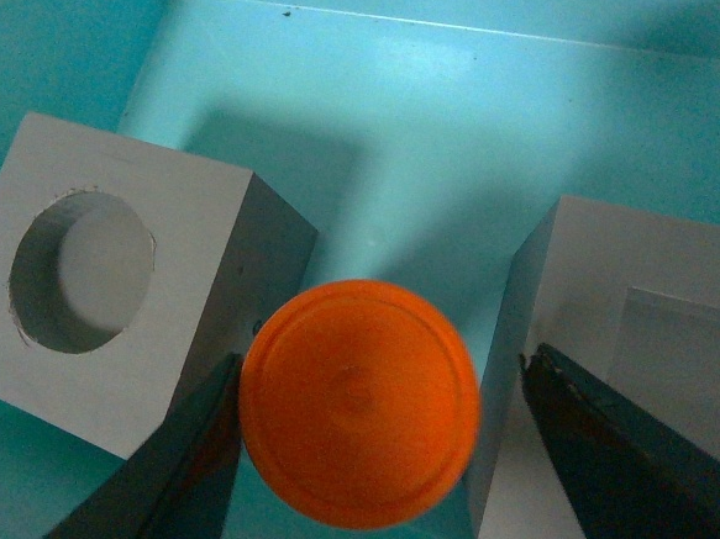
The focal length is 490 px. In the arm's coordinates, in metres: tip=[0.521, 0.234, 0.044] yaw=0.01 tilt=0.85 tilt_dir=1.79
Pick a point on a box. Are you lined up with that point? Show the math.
Box: pixel (129, 262)
Going straight down, the gripper lands at: (364, 359)
Gap right in the image ~ -0.083 m
Gap up in the image ~ 0.034 m
Image right, in the arm's axes = (cos(yaw), sin(yaw)) = (cos(0.01), sin(0.01)) = (1.000, 0.010)
Image up, in the arm's axes = (-sin(yaw), cos(yaw)) = (-0.010, 1.000)
Move = gap right * image right + gap up * image up = -0.083 * (1.000, 0.010) + 0.034 * (-0.010, 1.000) = (-0.083, 0.033) m
Goal = tip + move = (0.521, 0.234) + (-0.083, 0.033) = (0.438, 0.267) m
Distance to move = sqrt((-0.083)**2 + 0.033**2) = 0.089 m
Lined up (within 0.02 m)? 0.089 >= 0.02, so no
